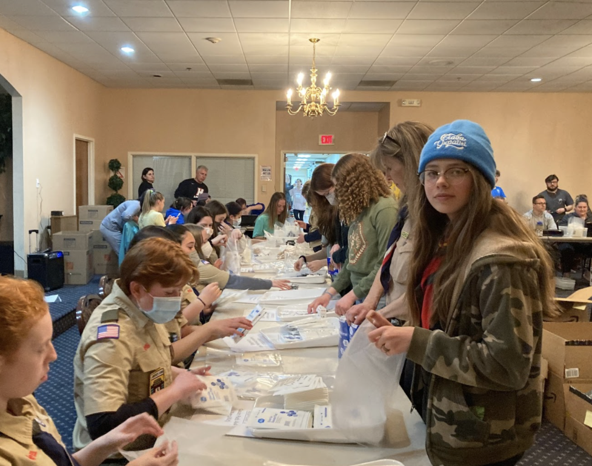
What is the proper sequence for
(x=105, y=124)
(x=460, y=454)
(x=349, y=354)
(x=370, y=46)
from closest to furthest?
(x=460, y=454) → (x=349, y=354) → (x=370, y=46) → (x=105, y=124)

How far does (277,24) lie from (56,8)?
2.21m

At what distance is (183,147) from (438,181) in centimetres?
862

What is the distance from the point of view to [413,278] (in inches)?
49.4

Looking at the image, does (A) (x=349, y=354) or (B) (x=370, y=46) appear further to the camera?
(B) (x=370, y=46)

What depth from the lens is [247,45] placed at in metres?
6.18

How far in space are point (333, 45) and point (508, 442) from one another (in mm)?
5770

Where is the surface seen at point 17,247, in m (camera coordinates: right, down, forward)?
(-3.47, 0.18, 6.18)

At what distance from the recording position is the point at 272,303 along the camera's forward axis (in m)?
2.64

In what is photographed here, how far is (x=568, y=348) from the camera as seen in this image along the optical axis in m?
2.67

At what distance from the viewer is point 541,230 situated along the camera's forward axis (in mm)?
5987

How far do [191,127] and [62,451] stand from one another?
8.71m

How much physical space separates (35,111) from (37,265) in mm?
2089

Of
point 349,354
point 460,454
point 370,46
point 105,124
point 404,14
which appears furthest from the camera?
point 105,124

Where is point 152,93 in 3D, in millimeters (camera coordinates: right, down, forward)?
(-2630, -2557, 9108)

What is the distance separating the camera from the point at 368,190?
223cm

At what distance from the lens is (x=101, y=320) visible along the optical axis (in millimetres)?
1356

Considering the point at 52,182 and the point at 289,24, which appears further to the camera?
the point at 52,182

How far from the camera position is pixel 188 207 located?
474cm

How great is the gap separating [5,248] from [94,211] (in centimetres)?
130

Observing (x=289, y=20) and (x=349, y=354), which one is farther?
(x=289, y=20)

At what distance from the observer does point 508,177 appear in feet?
30.3

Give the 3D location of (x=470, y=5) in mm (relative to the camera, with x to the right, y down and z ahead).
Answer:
(1631, -2133, 4689)
